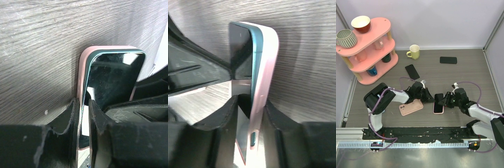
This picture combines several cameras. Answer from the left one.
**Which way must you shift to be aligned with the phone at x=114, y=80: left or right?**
right

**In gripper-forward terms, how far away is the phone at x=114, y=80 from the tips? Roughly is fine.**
2 cm

